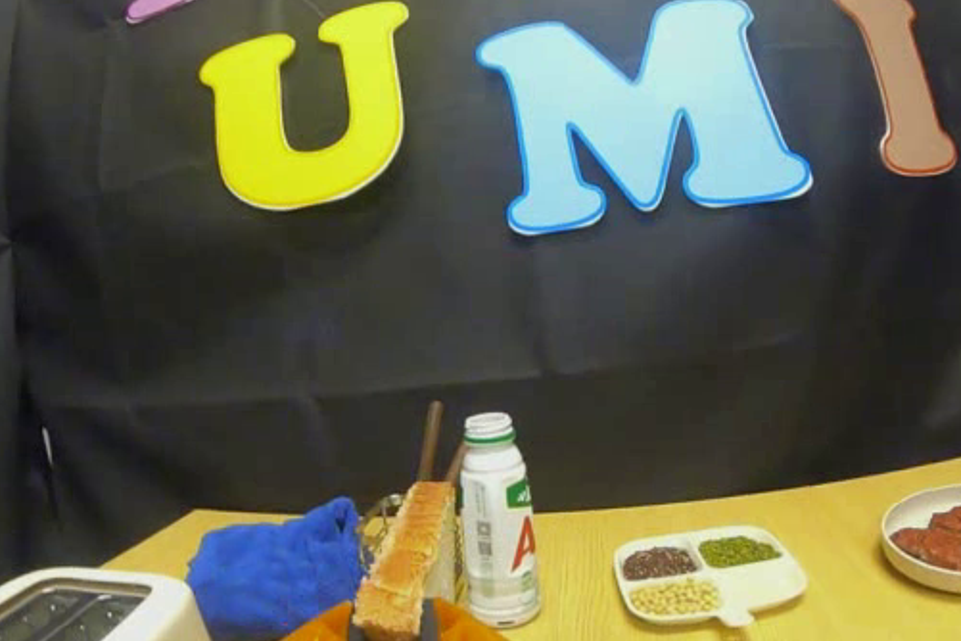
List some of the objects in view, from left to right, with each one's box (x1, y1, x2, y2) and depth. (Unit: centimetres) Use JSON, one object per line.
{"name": "white bottle", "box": [458, 413, 541, 628], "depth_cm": 46.6}
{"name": "white divided plate", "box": [612, 526, 808, 628], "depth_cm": 43.3}

